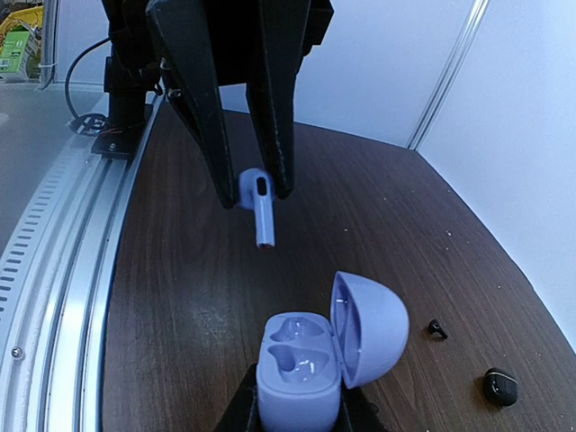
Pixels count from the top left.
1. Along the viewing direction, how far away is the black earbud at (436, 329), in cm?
About 31.3 centimetres from the camera.
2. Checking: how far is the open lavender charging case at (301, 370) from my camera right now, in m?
Approximately 0.070 metres.
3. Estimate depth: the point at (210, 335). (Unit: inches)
I'd say 9.6 inches.
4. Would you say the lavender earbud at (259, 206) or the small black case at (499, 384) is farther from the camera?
The small black case, I'd say.
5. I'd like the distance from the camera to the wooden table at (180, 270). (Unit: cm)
It's roughly 28.6 centimetres from the lens.
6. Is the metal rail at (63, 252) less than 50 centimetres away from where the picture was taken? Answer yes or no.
Yes.
